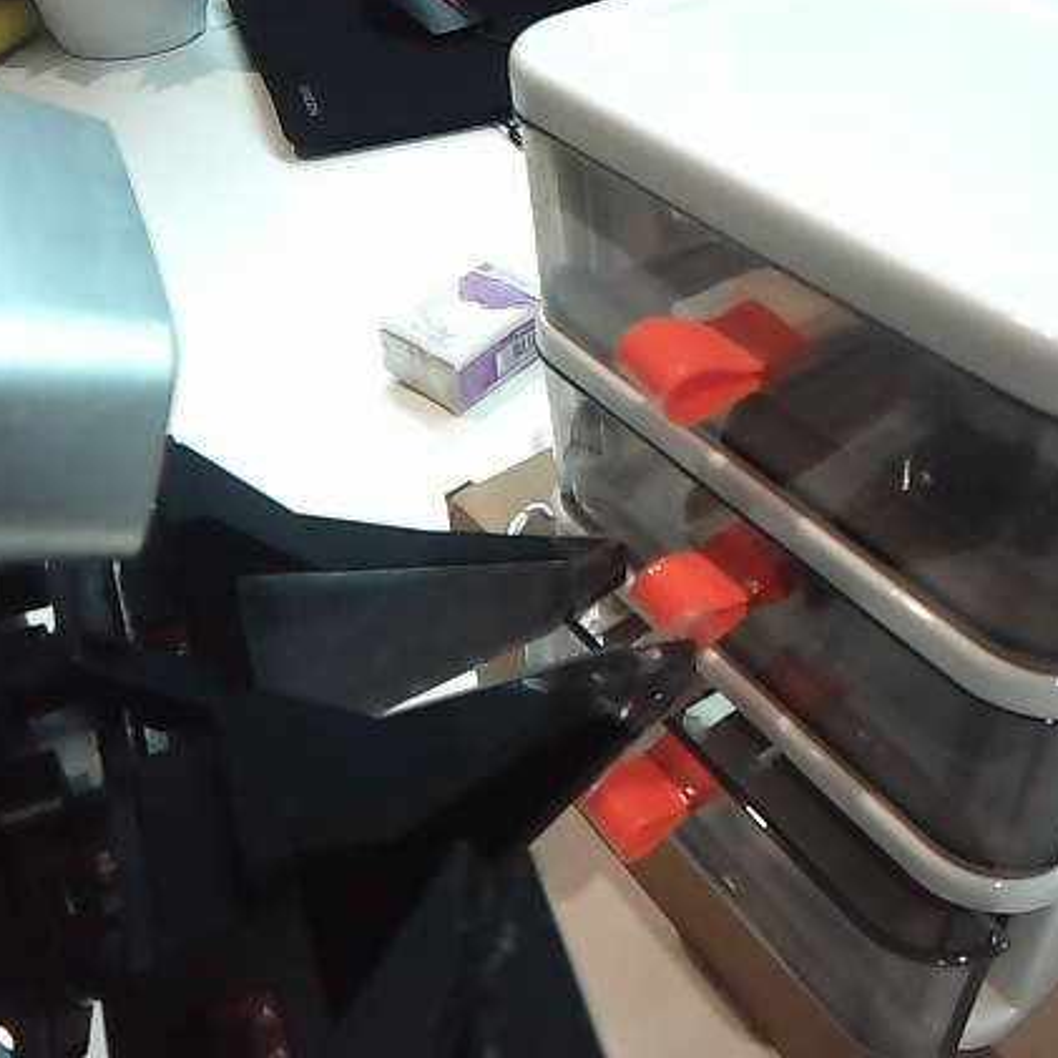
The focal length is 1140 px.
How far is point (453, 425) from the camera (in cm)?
52.0
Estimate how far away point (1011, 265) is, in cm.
14.0
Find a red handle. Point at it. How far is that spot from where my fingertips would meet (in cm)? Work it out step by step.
Where the fingertips would meet: at (495, 896), depth ≈ 9.6 cm
Red handle: at (694, 596), depth ≈ 20.0 cm
Ahead = object depth - fingertip depth = 20.0 - 9.6 = 10.4 cm
Right of the fingertips ≈ 2.5 cm
Down from the fingertips ≈ -1.2 cm
Straight-line distance = sqrt(ahead^2 + right^2 + down^2) = sqrt(10.4^2 + 2.5^2 + (-1.2)^2) = 10.8 cm
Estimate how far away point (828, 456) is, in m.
0.172
